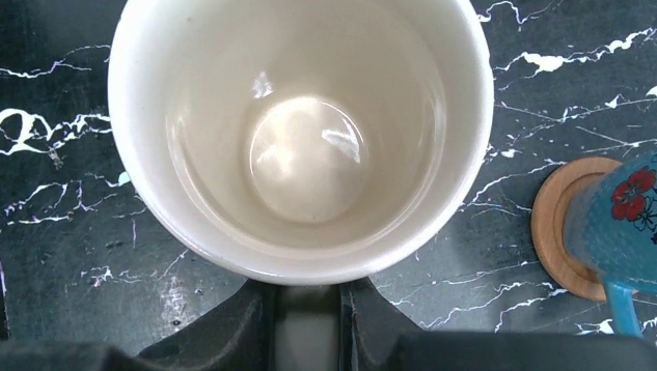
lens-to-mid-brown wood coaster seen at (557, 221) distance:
27.2 cm
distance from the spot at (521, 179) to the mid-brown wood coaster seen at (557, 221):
3.3 cm
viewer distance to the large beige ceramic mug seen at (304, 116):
15.6 cm
